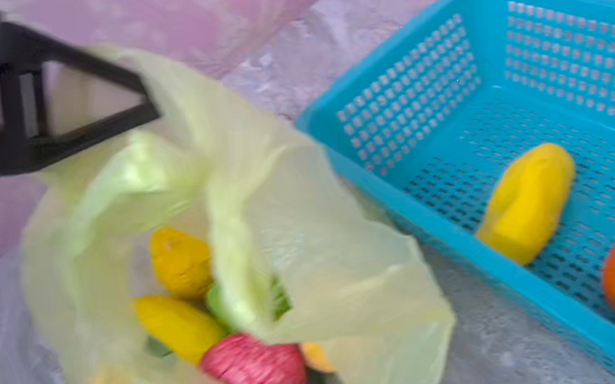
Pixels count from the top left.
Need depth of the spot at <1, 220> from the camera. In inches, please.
Estimated at 26.9 in.

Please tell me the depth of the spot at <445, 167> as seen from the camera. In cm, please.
It's 43.9 cm away.

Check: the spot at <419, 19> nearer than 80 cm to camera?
yes

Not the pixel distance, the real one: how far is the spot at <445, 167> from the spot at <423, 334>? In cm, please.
Somewhere around 24.5 cm.

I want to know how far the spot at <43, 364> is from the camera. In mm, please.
Depth: 483 mm.

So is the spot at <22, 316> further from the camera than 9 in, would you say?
yes

